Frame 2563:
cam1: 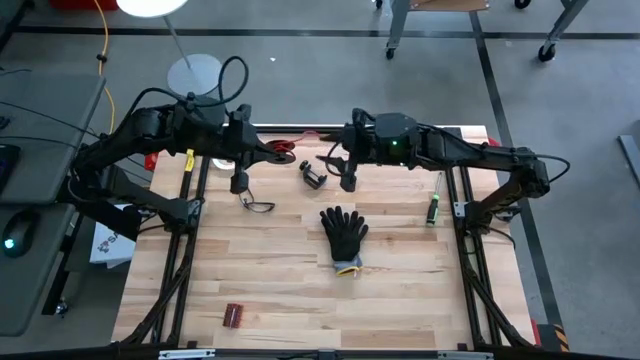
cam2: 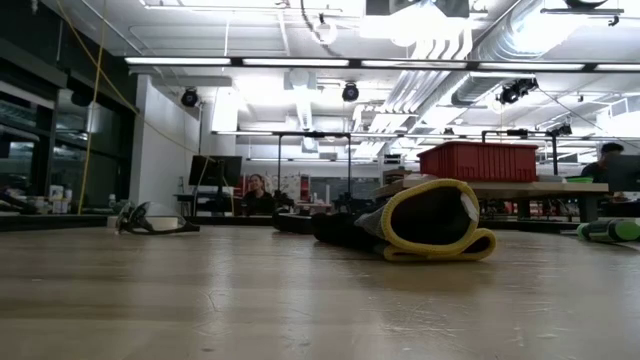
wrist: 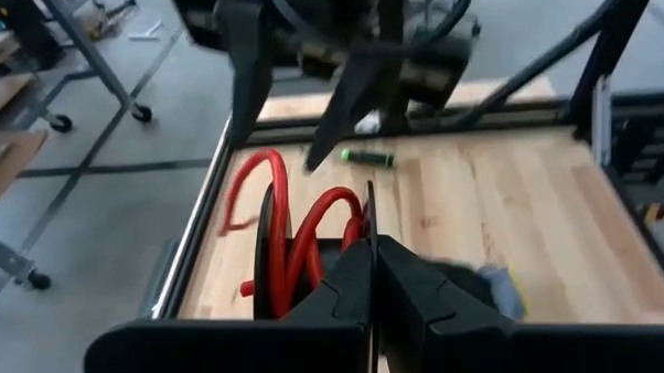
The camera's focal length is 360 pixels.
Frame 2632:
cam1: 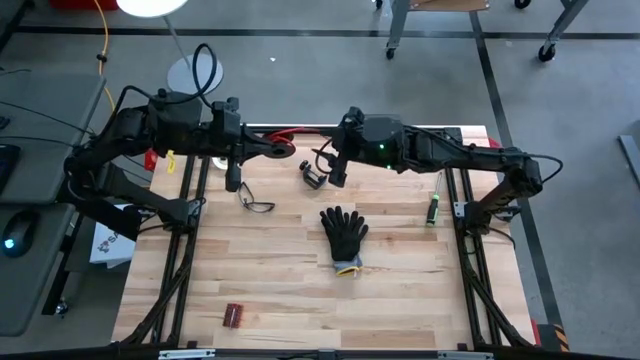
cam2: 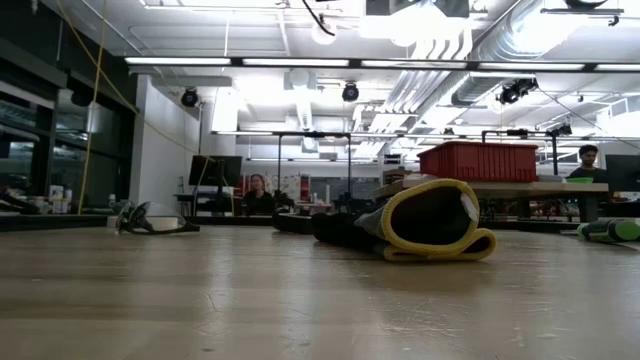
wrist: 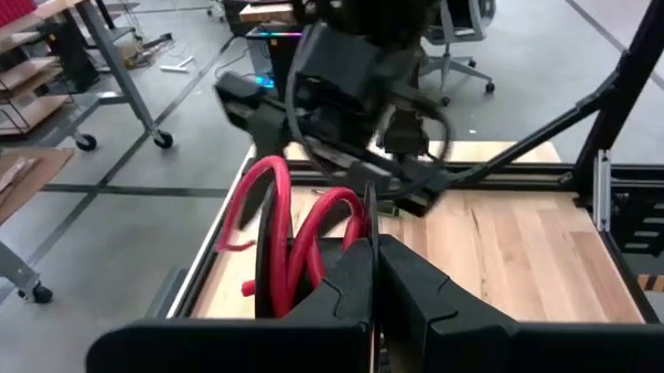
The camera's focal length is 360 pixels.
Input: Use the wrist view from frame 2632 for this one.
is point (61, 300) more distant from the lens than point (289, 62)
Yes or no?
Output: No
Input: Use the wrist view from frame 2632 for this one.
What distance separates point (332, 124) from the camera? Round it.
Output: 26 cm
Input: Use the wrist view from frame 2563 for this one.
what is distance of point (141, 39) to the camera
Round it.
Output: 336 cm
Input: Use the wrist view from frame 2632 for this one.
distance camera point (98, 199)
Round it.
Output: 217 cm
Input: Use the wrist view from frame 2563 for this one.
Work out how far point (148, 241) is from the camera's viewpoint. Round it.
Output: 172 cm
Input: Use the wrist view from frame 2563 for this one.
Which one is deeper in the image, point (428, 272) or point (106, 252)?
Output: Point (106, 252)
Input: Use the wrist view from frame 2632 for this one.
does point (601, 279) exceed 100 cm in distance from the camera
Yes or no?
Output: No
